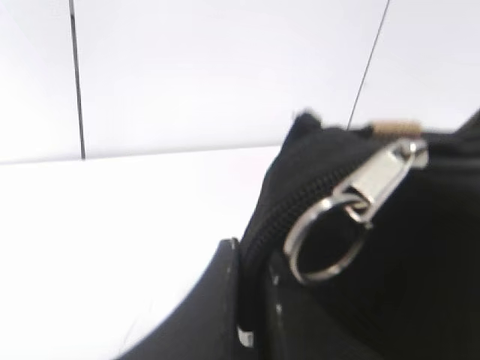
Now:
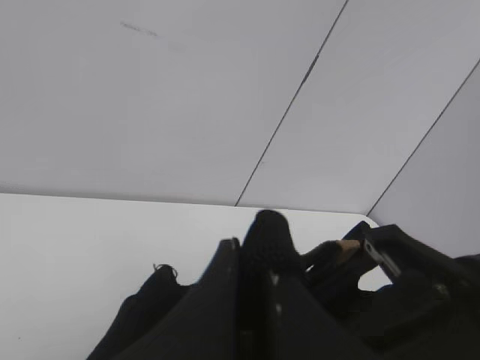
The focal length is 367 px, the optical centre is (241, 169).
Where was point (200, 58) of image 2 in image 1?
out of view
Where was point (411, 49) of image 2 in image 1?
out of view
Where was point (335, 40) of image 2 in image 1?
out of view
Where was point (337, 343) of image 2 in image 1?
on the gripper
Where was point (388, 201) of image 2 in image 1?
out of view
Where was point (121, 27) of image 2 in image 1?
out of view
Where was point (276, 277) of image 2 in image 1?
on the gripper
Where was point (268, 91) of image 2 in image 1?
out of view
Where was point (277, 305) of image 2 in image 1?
on the gripper
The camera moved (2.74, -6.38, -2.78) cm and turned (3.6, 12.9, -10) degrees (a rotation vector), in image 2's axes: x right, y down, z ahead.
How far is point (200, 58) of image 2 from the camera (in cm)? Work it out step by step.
Match in image 1: out of view, so can't triangulate
Estimated depth ≈ 46.5 cm
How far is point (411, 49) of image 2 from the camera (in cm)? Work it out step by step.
Match in image 1: out of view, so can't triangulate
Estimated depth ≈ 59.4 cm
